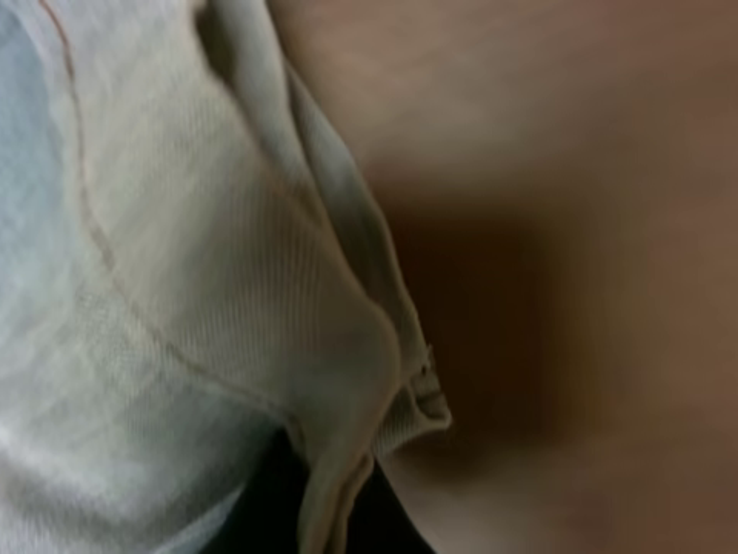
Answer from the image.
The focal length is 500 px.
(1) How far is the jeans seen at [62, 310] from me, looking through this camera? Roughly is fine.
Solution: 4 inches
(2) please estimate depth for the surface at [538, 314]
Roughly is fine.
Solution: 4 inches
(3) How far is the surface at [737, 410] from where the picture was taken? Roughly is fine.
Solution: 4 inches
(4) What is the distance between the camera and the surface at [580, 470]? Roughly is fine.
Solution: 4 inches
